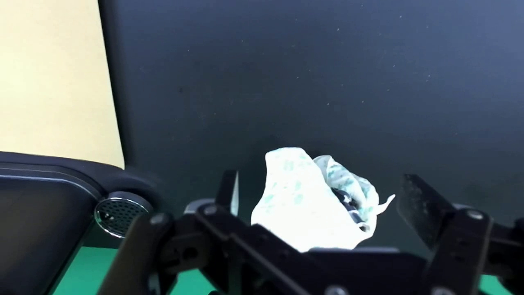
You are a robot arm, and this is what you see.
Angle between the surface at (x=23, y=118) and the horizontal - 1 degree
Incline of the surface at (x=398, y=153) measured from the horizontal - 0 degrees
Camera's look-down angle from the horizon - 56 degrees
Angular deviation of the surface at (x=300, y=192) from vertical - 8 degrees
